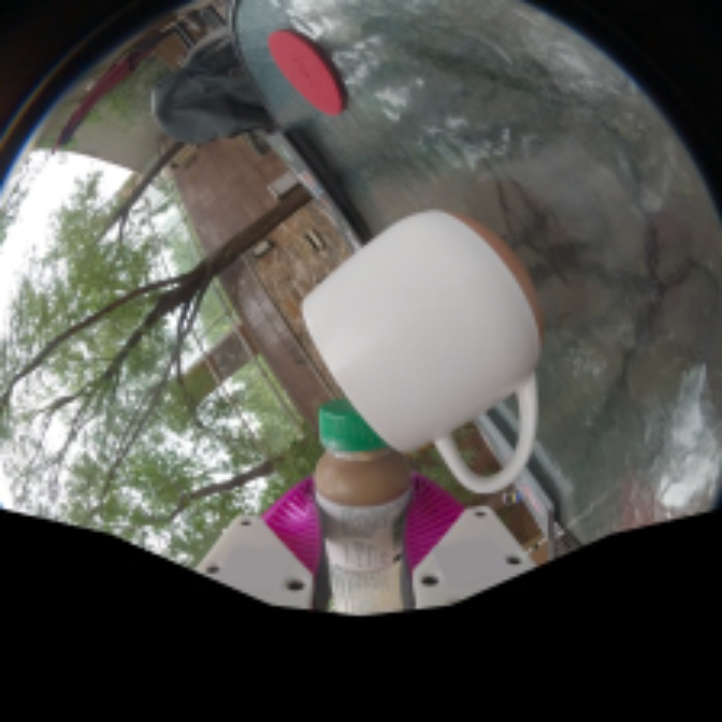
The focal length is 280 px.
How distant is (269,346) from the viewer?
3.81 meters

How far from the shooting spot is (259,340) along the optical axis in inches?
151.22

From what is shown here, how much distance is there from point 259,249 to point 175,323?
1795mm

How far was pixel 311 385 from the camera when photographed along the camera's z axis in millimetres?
3644

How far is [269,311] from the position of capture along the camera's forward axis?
3821mm

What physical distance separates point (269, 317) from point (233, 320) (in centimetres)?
61.4

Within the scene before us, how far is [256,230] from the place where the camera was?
151.41 inches

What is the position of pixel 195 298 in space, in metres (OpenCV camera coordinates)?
(-2.677, -0.994, 3.903)

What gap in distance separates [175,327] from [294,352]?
2.11 meters

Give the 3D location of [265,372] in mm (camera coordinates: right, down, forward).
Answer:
(-1331, 173, 3792)

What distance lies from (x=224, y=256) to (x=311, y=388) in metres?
2.52

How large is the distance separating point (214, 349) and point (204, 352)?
0.19 metres

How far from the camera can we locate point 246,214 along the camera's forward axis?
4.01m

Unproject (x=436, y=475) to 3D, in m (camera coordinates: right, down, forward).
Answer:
(0.659, 1.008, 2.260)

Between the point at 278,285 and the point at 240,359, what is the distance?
121.6cm

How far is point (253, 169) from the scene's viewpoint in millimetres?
3997

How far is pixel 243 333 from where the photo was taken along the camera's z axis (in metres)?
3.87

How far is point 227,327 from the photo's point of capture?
12.842ft
